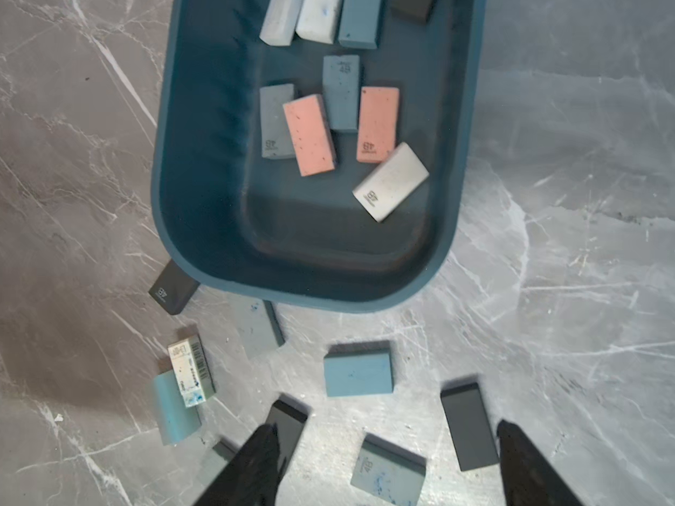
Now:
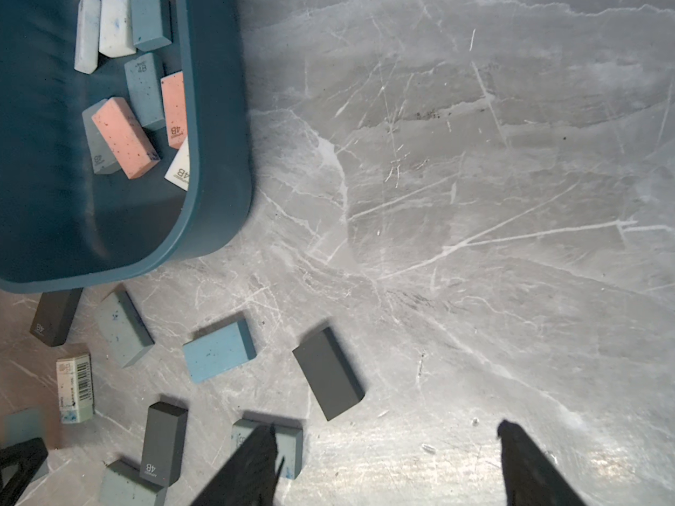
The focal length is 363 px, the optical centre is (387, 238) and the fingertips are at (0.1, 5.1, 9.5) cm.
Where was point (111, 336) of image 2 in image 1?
[246, 326]
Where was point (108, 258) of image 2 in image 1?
[260, 248]
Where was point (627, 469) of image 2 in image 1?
out of view
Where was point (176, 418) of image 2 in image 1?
[300, 424]
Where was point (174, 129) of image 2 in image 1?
[367, 144]
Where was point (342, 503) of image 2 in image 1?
out of view
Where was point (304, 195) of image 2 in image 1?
[482, 252]
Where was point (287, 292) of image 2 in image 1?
[441, 337]
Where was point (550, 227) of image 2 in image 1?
out of view
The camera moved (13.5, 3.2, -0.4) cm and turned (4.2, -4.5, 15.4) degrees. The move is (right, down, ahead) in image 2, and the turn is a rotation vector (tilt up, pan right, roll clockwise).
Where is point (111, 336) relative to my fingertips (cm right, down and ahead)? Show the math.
In image 1: (246, 326)
Lens distortion: small
Corrected for the turn = (246, 326) rotated by (-4.2, 4.5, -15.4) degrees = (306, 383)
Parallax in x = 306 − 111 = 195 px
Pixels from centre = 306 − 387 = -81 px
Depth = (focal length × move right − pixels from centre × move ahead) ÷ parallax = (363 × 13.5 − (-81) × (-0.4)) ÷ 195 = (4900.5 − 32.4) ÷ 195 = 4868.1 ÷ 195 = 25.0 cm
Right of the camera ≈ -19.0 cm
Down from the camera ≈ 6.3 cm
Offset = (right, down, depth) − fingertips = (-19.0, 6.3, 25.0) − (0.1, 5.1, 9.5) = (-19.1, 1.2, 15.5) cm
Would closing now pinch that exact spot? no
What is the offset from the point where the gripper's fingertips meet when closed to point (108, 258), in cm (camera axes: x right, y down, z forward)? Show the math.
In image 1: (260, 248)
Lens distortion: small
Corrected for the turn = (260, 248) rotated by (-4.2, 4.5, -15.4) degrees = (301, 303)
Parallax in x = 301 − 108 = 193 px
Pixels from centre = 301 − 387 = -86 px
Depth = (focal length × move right − pixels from centre × move ahead) ÷ parallax = (363 × 13.5 − (-86) × (-0.4)) ÷ 193 = (4900.5 − 34.4) ÷ 193 = 4866.1 ÷ 193 = 25.2 cm
Right of the camera = (x − centre x) × depth ÷ focal length = (108 − 387) × 25.2 ÷ 363 = -19.4 cm
Down from the camera = (y − centre y) × depth ÷ focal length = (258 − 238) × 25.2 ÷ 363 = 1.4 cm
Offset = (right, down, depth) − fingertips = (-19.4, 1.4, 25.2) − (0.1, 5.1, 9.5) = (-19.5, -3.7, 15.7) cm
Would closing now pinch that exact spot? no
